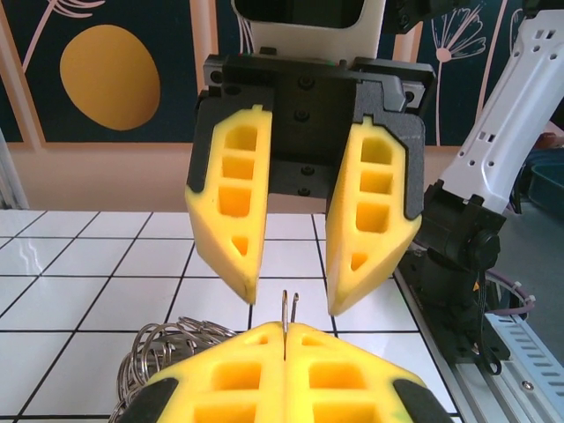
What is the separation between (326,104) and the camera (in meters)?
0.142

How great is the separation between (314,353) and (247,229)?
0.046 m

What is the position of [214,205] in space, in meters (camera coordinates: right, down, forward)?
(-0.021, -0.002, 0.110)

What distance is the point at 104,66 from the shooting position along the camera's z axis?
0.617 meters

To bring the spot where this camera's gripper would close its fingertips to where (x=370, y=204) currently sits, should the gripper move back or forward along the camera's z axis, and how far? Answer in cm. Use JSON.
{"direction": "forward", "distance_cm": 2.0}

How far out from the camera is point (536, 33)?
316 mm

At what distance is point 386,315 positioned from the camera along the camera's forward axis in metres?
0.429

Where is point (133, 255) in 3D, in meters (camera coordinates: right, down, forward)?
(-0.225, 0.064, 0.532)

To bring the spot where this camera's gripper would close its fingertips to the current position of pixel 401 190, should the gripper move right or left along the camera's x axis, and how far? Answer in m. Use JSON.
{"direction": "right", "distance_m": 0.039}

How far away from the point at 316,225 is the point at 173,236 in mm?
248

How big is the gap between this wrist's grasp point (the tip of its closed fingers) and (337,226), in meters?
0.044

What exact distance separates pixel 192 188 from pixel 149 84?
1.986ft

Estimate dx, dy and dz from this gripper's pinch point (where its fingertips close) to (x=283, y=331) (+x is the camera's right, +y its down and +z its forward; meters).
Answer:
(-0.001, -0.005, -0.009)

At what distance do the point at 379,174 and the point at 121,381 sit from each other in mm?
339

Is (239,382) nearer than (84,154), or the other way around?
(239,382)

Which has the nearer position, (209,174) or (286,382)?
(286,382)

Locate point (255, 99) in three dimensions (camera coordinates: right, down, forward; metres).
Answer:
(-0.009, -0.043, 0.130)

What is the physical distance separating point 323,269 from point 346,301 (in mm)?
408

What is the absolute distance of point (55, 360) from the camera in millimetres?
361

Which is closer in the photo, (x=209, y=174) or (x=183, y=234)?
(x=209, y=174)

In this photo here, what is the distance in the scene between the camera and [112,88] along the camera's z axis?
0.635 metres

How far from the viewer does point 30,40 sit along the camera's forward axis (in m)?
0.595

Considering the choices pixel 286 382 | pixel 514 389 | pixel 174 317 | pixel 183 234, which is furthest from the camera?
pixel 183 234

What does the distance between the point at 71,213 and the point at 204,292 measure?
354 millimetres

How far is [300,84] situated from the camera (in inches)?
5.36

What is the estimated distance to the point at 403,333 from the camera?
402 mm

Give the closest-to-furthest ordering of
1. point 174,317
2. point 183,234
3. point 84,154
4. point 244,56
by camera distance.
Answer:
point 244,56 → point 174,317 → point 183,234 → point 84,154
